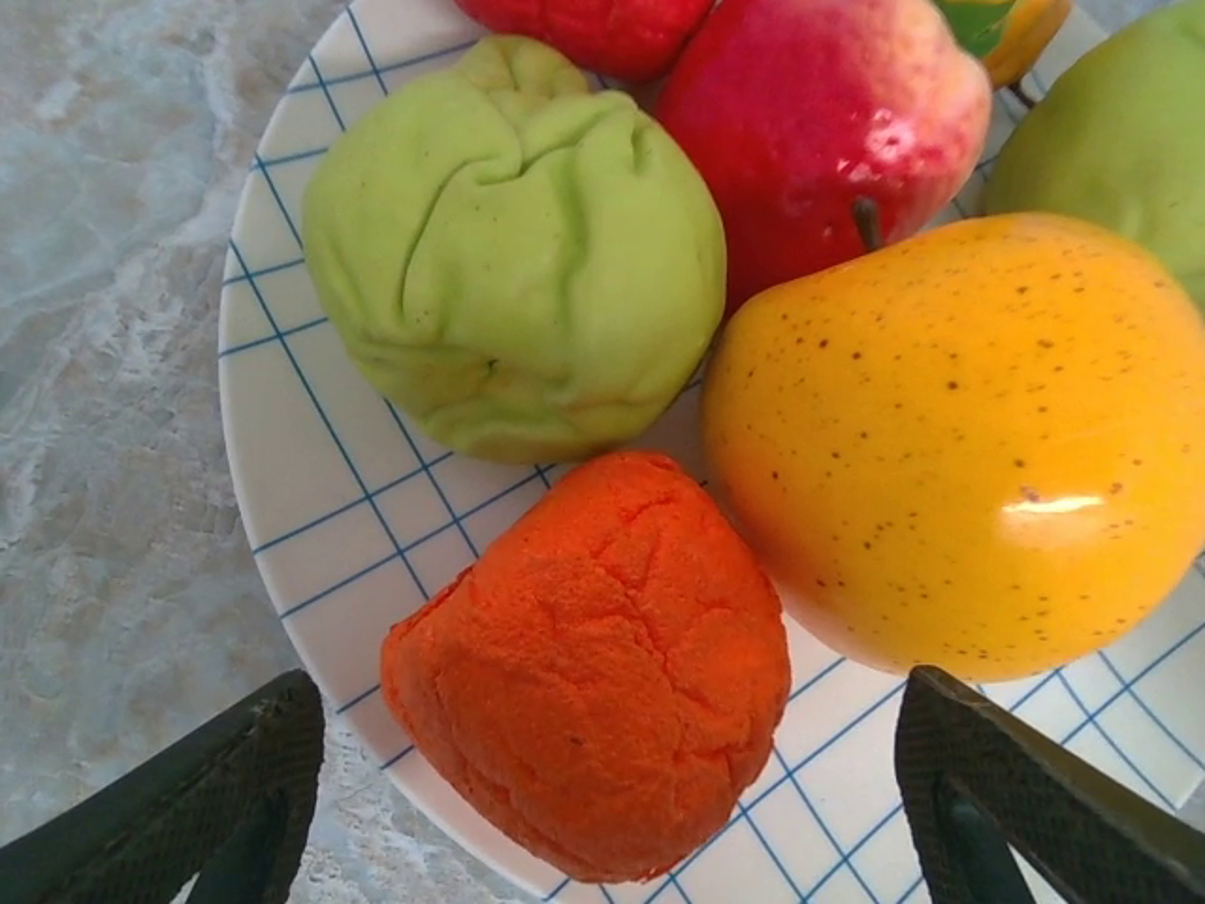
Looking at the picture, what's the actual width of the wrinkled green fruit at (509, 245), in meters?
0.061 meters
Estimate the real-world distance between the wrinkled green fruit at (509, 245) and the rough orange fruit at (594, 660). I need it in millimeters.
55 millimeters
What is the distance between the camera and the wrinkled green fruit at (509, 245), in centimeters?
9.9 centimeters
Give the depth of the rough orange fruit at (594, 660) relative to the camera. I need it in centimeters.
9.0 centimeters
